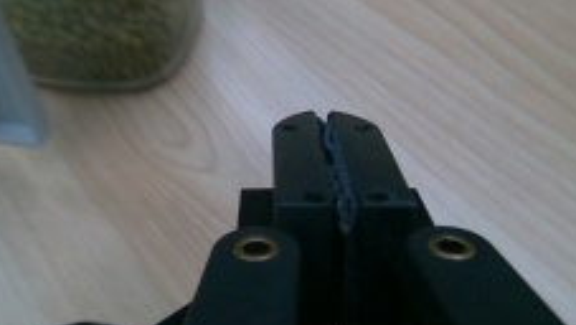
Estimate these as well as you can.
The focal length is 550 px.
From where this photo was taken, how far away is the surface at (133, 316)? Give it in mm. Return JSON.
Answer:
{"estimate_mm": 159}
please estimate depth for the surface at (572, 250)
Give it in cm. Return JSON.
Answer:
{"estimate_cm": 17.8}
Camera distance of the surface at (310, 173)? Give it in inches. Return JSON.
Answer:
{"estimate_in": 3.5}
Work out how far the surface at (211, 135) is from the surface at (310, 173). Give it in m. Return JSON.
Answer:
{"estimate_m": 0.109}
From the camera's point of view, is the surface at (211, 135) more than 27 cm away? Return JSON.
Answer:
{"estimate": false}
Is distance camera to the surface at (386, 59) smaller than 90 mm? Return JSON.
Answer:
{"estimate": false}
